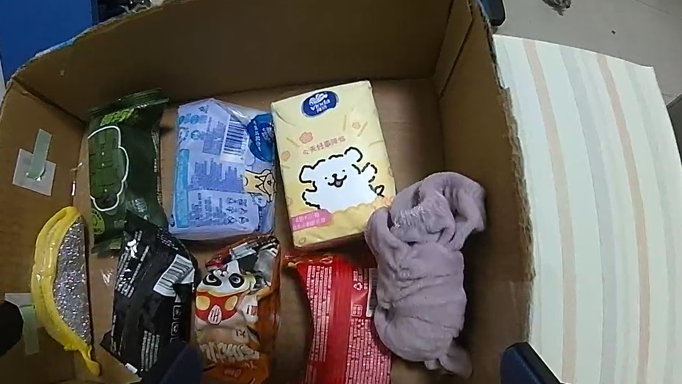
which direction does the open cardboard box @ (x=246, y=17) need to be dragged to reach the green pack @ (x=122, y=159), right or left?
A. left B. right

A

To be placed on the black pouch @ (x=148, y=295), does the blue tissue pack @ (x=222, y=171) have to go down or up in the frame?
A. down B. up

A

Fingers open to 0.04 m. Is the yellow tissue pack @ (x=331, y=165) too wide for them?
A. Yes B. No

A

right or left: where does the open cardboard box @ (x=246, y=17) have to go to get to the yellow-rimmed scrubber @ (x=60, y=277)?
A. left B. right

A

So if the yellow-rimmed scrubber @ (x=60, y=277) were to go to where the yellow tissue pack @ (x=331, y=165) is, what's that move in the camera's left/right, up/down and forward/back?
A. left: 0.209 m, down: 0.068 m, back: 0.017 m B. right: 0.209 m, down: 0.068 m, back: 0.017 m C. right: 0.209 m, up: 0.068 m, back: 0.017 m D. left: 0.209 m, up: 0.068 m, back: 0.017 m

C

